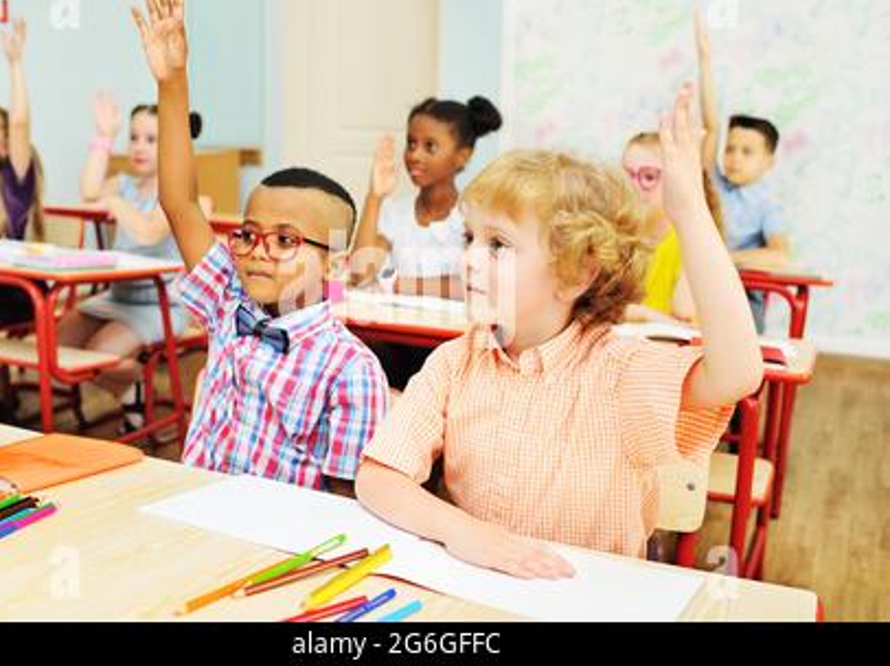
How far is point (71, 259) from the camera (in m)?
3.150
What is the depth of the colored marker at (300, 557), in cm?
97.5
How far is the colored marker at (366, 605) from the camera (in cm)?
90.0
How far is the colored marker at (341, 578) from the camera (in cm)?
94.5
